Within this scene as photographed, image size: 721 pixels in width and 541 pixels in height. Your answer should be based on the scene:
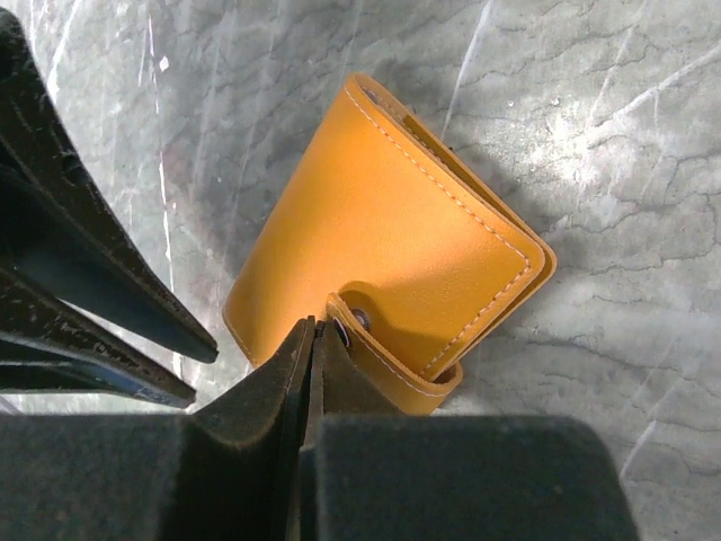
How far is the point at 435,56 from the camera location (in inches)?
5.19

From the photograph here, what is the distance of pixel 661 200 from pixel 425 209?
0.051m

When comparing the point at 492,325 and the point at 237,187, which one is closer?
the point at 492,325

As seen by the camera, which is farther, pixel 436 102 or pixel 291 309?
pixel 291 309

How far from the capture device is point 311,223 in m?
0.149

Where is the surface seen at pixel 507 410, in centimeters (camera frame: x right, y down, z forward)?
(4.0, 3.9, 13.6)

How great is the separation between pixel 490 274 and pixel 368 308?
3.8 cm

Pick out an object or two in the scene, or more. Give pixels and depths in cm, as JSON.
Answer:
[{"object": "small orange folding leather-like wallet", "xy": [391, 271], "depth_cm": 13.2}, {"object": "grey marbled table", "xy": [638, 169], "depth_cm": 10.8}]

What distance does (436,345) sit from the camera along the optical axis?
0.127 m

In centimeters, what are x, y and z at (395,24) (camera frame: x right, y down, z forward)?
(1.0, -6.9, 13.7)

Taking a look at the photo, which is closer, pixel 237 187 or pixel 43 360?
pixel 43 360

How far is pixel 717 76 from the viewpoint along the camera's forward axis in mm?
98

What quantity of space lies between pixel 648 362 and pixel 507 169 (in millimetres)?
55

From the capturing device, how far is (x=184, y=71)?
19.9 cm

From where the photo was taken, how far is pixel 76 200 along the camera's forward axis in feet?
0.442

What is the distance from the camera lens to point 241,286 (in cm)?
17.8

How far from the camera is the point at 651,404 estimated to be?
11.4 cm

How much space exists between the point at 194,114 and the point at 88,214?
0.079 m
